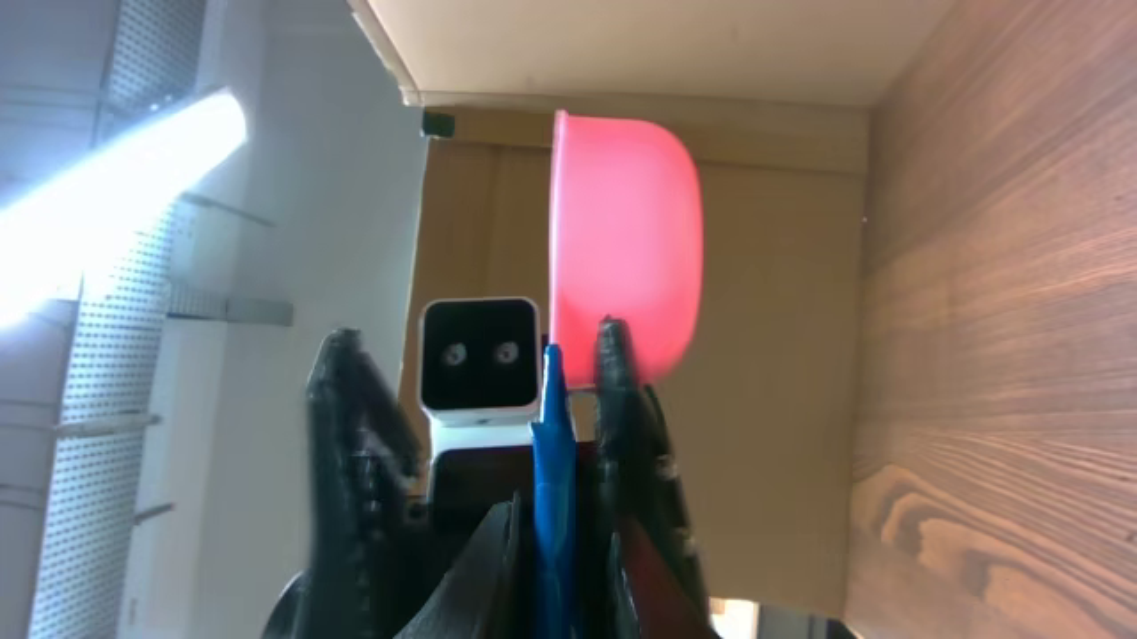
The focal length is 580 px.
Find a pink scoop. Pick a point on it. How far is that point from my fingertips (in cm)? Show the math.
Where the fingertips would meet: pixel (561, 530), depth ≈ 9.5 cm
Pink scoop: pixel (626, 224), depth ≈ 13.7 cm
Forward = object depth − fingertip depth = 13.7 − 9.5 = 4.2 cm
Right of the fingertips ≈ 1.5 cm
Down from the fingertips ≈ -5.7 cm
Straight-line distance = √(forward² + right² + down²) = √(4.2² + 1.5² + (-5.7)²) = 7.2 cm
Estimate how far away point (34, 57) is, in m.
1.59
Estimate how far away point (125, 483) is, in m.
1.78
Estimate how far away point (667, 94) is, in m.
0.92
